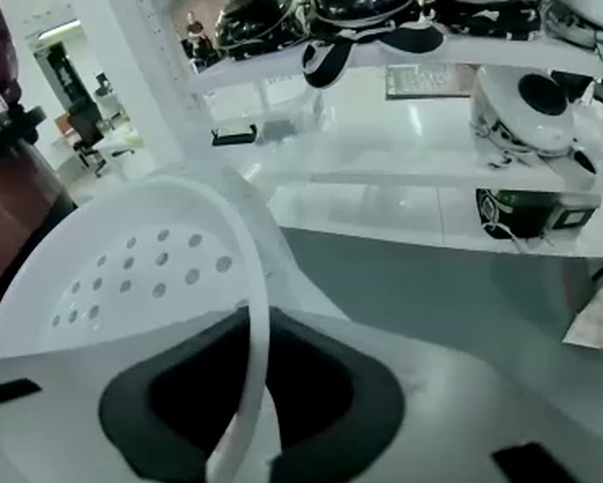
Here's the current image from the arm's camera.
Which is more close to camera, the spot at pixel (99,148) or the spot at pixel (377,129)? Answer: the spot at pixel (377,129)
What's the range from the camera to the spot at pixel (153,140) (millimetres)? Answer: 839 mm
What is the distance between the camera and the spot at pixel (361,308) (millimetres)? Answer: 1029 mm
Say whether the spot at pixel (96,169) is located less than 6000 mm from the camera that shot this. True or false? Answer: true
